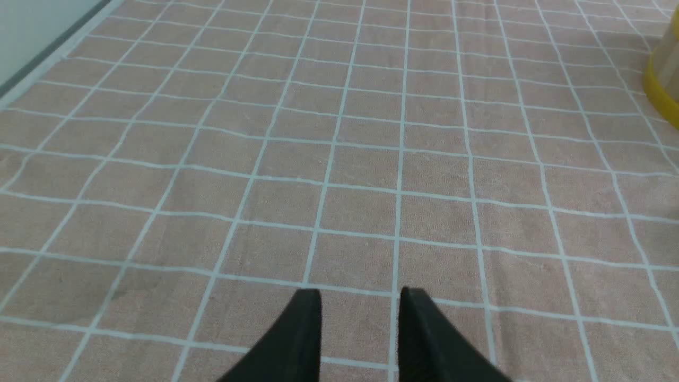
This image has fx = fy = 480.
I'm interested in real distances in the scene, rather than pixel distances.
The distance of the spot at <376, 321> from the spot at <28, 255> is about 196 millimetres.
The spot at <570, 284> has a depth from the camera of 270 millimetres.
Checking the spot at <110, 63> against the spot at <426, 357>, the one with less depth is the spot at <426, 357>.
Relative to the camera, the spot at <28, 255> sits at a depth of 268 millimetres.
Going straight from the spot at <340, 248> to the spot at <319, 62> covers 215 millimetres.
